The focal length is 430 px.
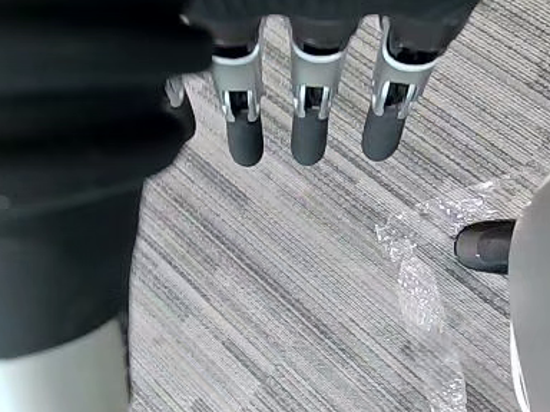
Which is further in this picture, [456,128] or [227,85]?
[456,128]

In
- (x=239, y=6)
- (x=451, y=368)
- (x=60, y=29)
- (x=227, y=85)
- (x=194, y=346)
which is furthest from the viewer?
(x=194, y=346)

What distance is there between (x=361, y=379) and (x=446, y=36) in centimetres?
54.1

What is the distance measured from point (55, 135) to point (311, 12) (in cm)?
4.4

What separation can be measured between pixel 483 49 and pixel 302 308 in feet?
1.356

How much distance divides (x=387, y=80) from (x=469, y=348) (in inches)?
19.78

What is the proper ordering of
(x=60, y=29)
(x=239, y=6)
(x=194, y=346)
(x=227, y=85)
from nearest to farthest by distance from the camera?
1. (x=60, y=29)
2. (x=239, y=6)
3. (x=227, y=85)
4. (x=194, y=346)

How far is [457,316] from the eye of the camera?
54.3cm

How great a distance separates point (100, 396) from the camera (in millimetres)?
63

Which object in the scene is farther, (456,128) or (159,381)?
(159,381)

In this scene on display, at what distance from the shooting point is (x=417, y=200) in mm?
579

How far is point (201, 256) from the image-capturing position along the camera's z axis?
67.8 centimetres

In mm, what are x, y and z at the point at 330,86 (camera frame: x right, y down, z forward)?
(19, -41, 155)

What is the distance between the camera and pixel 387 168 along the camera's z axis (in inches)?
23.53

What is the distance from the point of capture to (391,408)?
0.553 m

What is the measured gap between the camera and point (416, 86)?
0.142 metres

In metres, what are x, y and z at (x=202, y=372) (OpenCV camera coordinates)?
(-0.113, 0.261, 0.652)

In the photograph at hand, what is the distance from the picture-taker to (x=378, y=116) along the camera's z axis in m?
0.149

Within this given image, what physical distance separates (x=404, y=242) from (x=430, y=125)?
158mm

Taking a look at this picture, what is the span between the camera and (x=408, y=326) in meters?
0.561

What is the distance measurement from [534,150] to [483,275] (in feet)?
0.543

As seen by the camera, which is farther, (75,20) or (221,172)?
(221,172)

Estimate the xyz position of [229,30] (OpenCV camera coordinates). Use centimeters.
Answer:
(-1.2, -4.5, 12.0)
